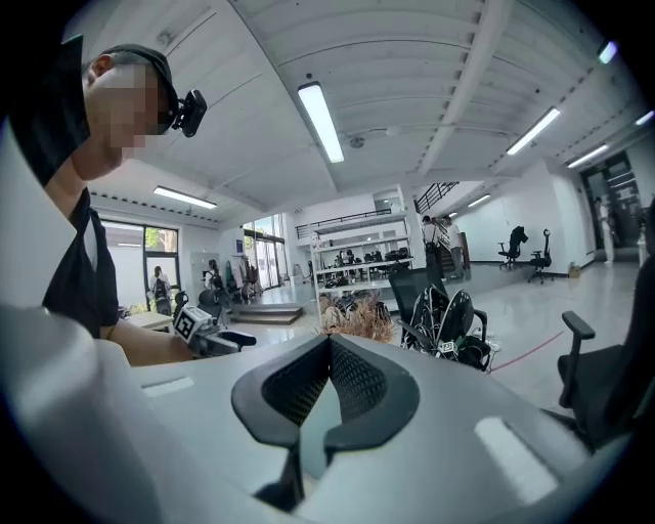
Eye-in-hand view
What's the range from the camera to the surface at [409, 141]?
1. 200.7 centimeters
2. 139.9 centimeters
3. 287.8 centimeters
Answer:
1.
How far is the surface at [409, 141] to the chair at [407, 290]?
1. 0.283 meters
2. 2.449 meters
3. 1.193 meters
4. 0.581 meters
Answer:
2.
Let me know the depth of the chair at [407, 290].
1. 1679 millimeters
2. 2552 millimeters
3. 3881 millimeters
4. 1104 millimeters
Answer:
4.
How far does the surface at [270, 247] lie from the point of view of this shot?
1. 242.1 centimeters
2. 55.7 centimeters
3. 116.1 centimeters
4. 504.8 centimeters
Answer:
4.
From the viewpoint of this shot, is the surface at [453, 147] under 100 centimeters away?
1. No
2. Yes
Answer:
1.
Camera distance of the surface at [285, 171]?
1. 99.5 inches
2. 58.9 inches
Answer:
1.
